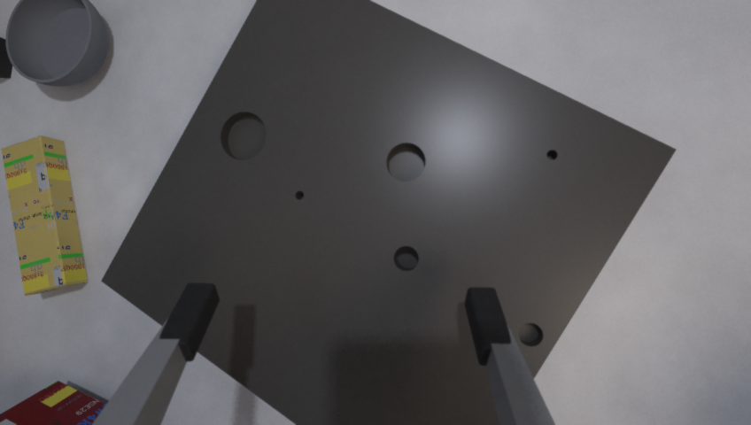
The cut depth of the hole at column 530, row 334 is 7 mm.
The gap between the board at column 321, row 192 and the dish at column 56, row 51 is 70 mm.
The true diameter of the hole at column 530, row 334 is 10 mm.
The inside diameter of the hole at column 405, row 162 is 17 mm.
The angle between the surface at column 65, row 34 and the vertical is 90°.
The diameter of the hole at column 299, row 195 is 4 mm.
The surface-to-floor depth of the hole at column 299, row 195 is 7 mm.
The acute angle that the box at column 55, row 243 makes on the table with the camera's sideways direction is 76°.
